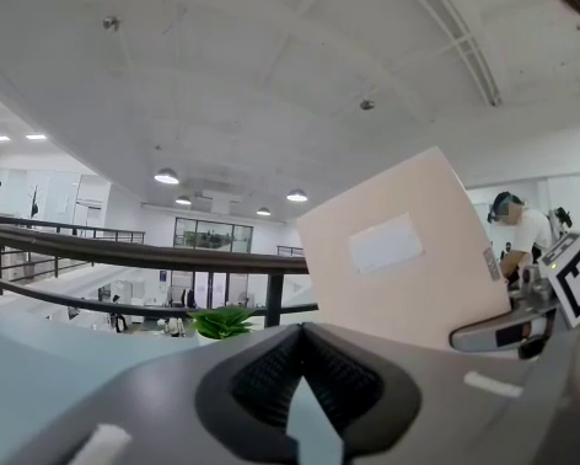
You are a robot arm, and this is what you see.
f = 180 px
Q: Where along the depth axis is the surface at [440, 86], counting from the camera?
A: 1.87 metres.
Q: Depth reading at the surface at [134, 236]?
A: 4.85 metres.
Q: does the camera sit more than 5 metres from the surface at [395, 91]
Answer yes or no.
A: No.
Q: Pick the nearer of the surface at [266, 262] and the surface at [403, 83].
A: The surface at [266, 262].
